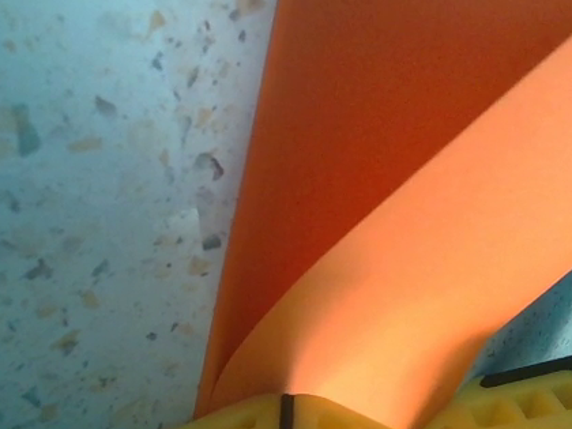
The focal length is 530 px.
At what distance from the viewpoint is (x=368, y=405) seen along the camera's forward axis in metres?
0.116

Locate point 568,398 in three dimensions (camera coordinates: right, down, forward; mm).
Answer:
(79, 52, 147)

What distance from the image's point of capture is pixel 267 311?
0.076 metres

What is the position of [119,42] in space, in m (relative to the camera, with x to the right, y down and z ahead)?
(-0.016, -0.017, 0.052)

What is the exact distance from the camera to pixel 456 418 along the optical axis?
147 millimetres

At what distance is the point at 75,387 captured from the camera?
6.2cm

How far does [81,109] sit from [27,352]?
0.027 m

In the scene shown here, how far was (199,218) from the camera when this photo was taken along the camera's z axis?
6.6 cm

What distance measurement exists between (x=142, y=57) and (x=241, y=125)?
1.6cm

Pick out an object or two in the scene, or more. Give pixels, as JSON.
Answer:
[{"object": "paper", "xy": [429, 106]}]

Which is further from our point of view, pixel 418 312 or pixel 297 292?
pixel 418 312

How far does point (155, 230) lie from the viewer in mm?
62

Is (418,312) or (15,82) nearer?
(15,82)

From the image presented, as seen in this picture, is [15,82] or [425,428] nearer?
[15,82]

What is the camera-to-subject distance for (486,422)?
14.6 centimetres

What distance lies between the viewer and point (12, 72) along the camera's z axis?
0.151ft

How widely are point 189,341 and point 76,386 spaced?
1.6cm
